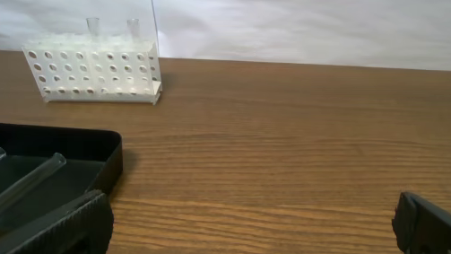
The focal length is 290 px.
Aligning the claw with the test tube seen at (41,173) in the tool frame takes 9.6 inches left and 5.4 inches down.
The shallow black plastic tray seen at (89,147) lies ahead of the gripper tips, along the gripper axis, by 8.2 inches.
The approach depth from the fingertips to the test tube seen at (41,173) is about 7.3 inches.
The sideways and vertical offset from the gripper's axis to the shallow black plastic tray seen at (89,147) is 7.6 inches left and 4.6 inches down.
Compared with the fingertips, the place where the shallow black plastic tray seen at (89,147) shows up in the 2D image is higher.
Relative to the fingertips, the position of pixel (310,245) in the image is lower.
